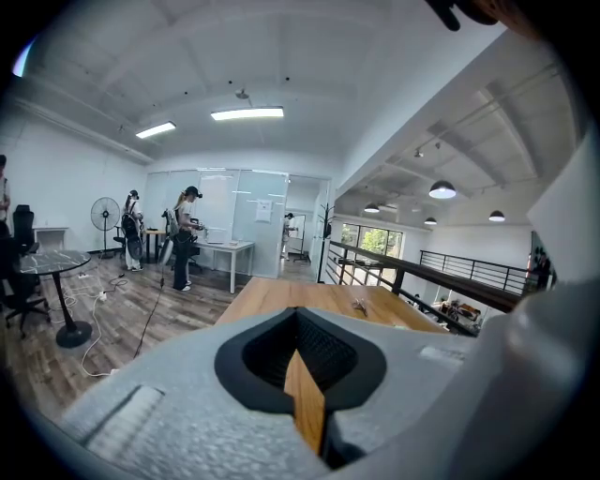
pixel (x=400, y=170) distance to camera (feet) ... 11.7
dist pixel (x=323, y=232) to pixel (x=400, y=170) (feet) ... 11.1
pixel (x=381, y=177) depth (from camera) (feet) ... 14.6
pixel (x=246, y=264) distance to camera (feet) ... 10.4
3D dist pixel (x=381, y=177) to pixel (x=309, y=238) (feet) ... 11.6
lens-to-pixel (x=323, y=232) distance (feet) ... 9.6
pixel (x=185, y=243) z-depth (feet) ... 6.1
